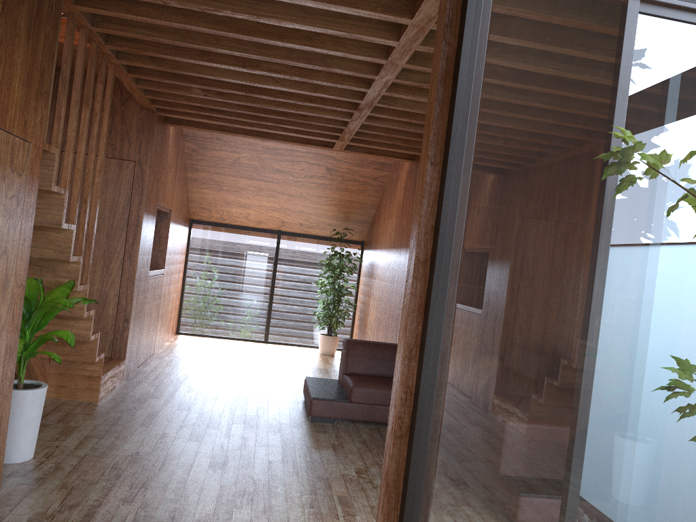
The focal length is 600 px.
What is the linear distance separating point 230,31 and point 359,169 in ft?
13.5

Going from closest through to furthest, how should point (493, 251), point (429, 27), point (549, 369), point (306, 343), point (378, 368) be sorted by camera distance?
point (549, 369) < point (493, 251) < point (429, 27) < point (378, 368) < point (306, 343)

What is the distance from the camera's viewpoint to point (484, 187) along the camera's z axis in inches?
66.8

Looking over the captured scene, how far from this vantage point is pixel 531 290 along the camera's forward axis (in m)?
1.32

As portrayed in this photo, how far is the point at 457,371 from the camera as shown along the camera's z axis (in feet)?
5.70

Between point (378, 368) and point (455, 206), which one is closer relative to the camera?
point (455, 206)

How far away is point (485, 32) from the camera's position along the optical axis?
6.11 ft

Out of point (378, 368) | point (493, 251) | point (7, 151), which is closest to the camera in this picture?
point (493, 251)

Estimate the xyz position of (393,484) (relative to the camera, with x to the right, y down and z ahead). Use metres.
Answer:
(0.12, 0.75, 2.05)

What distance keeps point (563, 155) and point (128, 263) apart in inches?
178

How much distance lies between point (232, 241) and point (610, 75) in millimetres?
7405

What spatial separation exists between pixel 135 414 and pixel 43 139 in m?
2.13

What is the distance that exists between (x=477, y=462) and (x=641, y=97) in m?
0.94

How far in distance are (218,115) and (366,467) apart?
120 inches

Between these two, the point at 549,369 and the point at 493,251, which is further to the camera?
the point at 493,251

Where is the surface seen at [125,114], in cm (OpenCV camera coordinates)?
(-196, -126, 507)

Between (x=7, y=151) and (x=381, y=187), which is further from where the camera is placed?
(x=381, y=187)

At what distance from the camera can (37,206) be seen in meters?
3.12

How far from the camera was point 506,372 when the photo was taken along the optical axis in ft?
4.59

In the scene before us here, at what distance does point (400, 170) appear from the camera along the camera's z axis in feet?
21.5

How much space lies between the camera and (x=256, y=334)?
8.25m

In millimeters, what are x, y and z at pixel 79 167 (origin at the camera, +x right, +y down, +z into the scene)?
(-1589, -554, 3445)

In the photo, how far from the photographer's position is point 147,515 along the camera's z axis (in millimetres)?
2649
